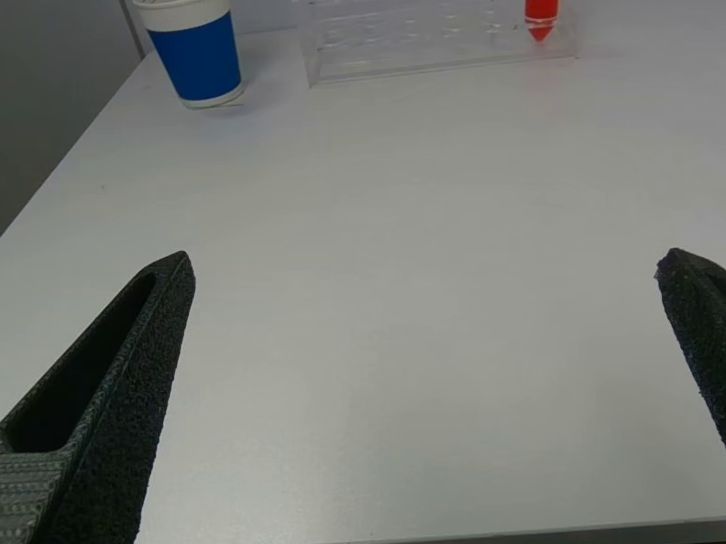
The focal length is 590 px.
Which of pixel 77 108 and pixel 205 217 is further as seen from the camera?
pixel 77 108

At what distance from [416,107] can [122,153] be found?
24.4cm

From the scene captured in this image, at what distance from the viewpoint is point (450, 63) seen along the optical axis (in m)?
0.54

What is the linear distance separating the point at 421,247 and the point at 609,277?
0.10 metres

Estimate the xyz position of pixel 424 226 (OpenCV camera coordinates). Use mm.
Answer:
(38, -27, 356)

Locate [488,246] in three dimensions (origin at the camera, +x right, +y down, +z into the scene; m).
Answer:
(0.071, -0.014, 0.332)

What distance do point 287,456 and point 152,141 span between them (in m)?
0.35

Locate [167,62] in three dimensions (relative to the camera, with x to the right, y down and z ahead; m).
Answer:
(-0.170, -0.183, 0.524)

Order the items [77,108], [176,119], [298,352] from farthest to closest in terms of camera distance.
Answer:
[77,108] → [176,119] → [298,352]

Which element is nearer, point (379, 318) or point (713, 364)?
point (713, 364)

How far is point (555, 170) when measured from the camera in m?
0.38

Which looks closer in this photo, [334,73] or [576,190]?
[576,190]

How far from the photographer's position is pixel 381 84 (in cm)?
52.9

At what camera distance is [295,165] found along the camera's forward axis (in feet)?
1.43

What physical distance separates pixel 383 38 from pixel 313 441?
0.44 meters

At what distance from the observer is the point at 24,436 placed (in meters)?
0.08

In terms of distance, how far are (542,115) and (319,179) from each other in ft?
0.57

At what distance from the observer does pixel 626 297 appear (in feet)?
0.94

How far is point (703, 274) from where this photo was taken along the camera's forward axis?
10.7 cm

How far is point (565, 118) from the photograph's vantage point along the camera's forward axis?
17.04 inches

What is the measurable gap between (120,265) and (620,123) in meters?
0.35

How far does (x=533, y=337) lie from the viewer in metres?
0.28

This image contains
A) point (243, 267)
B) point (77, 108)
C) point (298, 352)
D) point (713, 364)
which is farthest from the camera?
point (77, 108)
